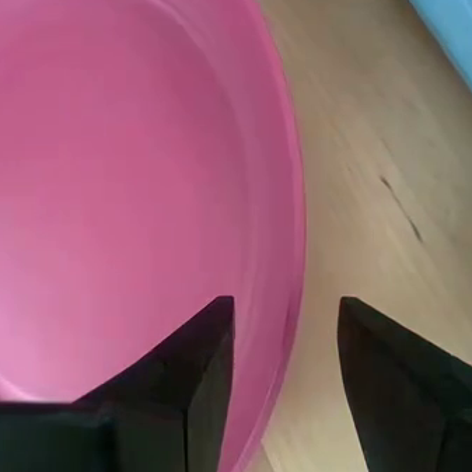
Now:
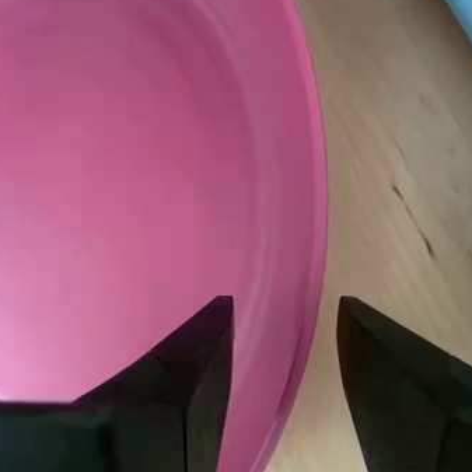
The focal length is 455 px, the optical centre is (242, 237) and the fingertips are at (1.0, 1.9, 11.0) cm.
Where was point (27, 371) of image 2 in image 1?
[41, 370]
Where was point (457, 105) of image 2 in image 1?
[435, 103]
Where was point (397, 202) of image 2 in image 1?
[386, 192]
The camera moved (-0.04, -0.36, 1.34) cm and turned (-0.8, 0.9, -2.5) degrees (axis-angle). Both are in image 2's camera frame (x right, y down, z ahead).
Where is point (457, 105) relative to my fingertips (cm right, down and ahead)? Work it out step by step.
Same point in image 1: (435, 103)
Lens distortion: small
Without the rotation = (435, 103) rotated by (0.8, -0.9, 2.5) degrees = (433, 105)
Shift in x = 433 - 457 = -24 px
Pixels from centre = 433 - 242 = 191 px
Depth = (focal length * move right - pixels from centre * move ahead) / shift = (455 * (-0.04) - 191 * 1.34) / (-24) = (-18.2 - 255.94) / (-24) = -274.14 / (-24) = 11.4 cm
Right of the camera = (x - centre x) * depth / focal length = (457 - 242) * 11.4 / 455 = 5.4 cm
Down from the camera = (y - centre y) * depth / focal length = (105 - 237) * 11.4 / 455 = -3.3 cm
From the fingertips = (right, down, depth) - fingertips = (5.4, -3.3, 11.4) - (1.0, 1.9, 11.0) = (4.4, -5.2, 0.4) cm
Between the fingers? no
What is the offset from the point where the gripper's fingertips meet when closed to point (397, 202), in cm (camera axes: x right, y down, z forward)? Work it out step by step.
Same point in image 1: (386, 192)
Lens distortion: small
Without the rotation = (386, 192) rotated by (0.8, -0.9, 2.5) degrees = (380, 192)
Shift in x = 380 - 397 = -17 px
Pixels from centre = 380 - 242 = 138 px
Depth = (focal length * move right - pixels from centre * move ahead) / shift = (455 * (-0.04) - 138 * 1.34) / (-17) = (-18.2 - 184.92) / (-17) = -203.12 / (-17) = 11.9 cm
Right of the camera = (x - centre x) * depth / focal length = (397 - 242) * 11.9 / 455 = 4.1 cm
Down from the camera = (y - centre y) * depth / focal length = (202 - 237) * 11.9 / 455 = -0.9 cm
From the fingertips = (right, down, depth) - fingertips = (4.1, -0.9, 11.9) - (1.0, 1.9, 11.0) = (3.1, -2.8, 0.9) cm
Between the fingers? no
